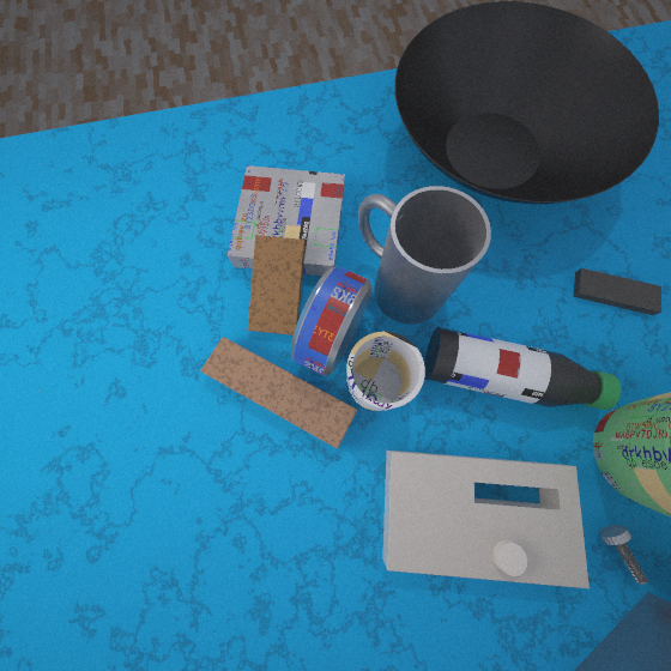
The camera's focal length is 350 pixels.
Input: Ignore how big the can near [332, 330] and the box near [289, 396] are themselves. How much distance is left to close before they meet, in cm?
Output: About 1.3 centimeters.
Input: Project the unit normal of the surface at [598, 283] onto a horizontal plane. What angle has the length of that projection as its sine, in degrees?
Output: About 0 degrees.
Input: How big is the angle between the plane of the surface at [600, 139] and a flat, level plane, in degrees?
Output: About 44 degrees.
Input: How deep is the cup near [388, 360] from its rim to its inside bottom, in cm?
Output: About 6.0 centimeters.
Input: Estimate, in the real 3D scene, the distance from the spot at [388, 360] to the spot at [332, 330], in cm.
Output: About 9.1 centimeters.
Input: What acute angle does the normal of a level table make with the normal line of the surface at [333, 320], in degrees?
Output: About 15 degrees.
